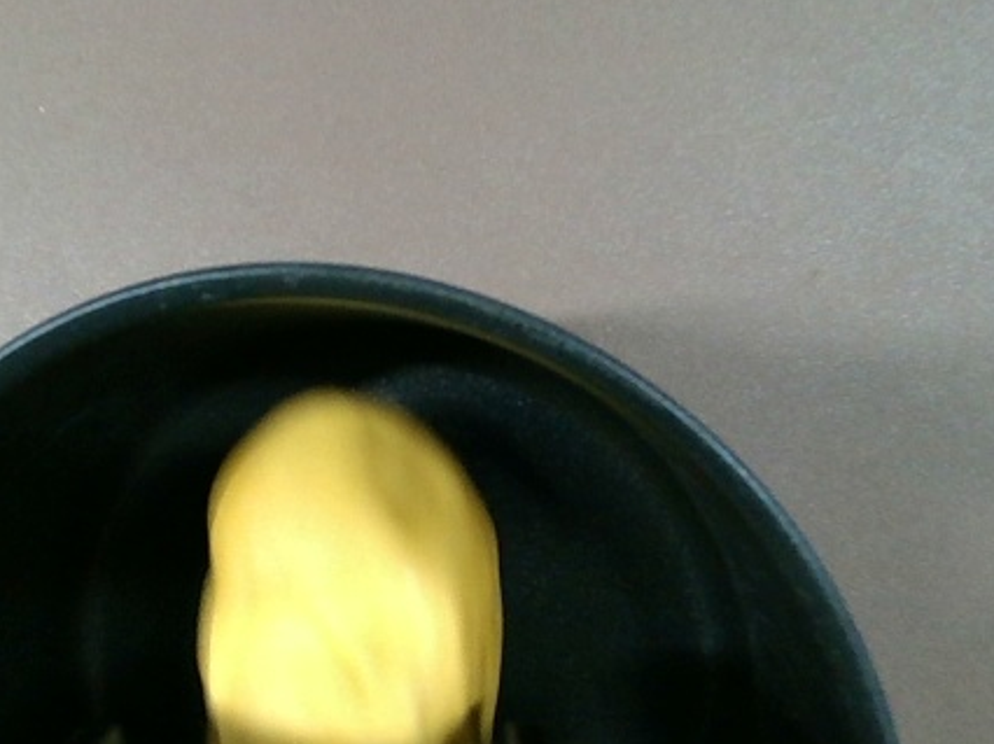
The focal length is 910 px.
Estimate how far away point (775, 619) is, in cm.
14.6
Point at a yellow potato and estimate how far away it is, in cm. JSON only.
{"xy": [348, 661], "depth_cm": 13.6}
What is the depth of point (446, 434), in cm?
19.3
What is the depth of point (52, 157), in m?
0.212
